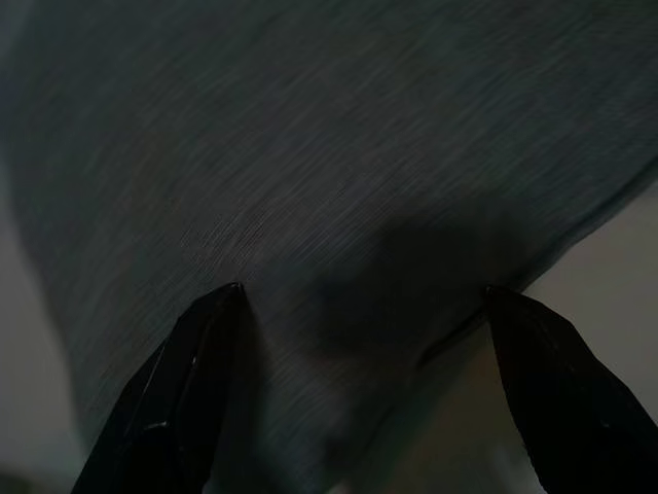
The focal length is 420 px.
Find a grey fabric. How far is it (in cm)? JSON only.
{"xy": [368, 160], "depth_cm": 9.9}
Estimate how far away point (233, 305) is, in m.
0.099
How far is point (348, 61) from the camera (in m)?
0.101
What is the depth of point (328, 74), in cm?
10.2
